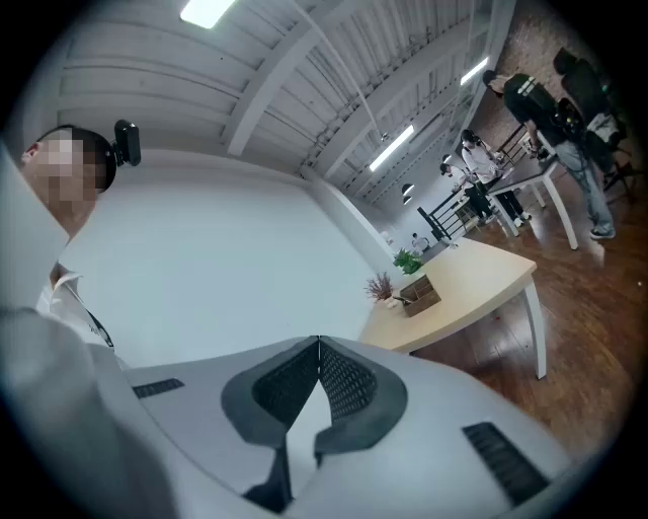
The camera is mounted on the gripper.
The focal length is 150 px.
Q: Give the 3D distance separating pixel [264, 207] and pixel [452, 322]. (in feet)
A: I'd say 4.8 ft.
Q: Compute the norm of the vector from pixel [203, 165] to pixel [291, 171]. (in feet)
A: 4.7 ft or so.
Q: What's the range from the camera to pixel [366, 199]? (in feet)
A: Estimated at 18.1 ft.
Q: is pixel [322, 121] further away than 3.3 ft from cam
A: yes
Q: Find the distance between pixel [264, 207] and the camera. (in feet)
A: Depth: 4.2 ft.
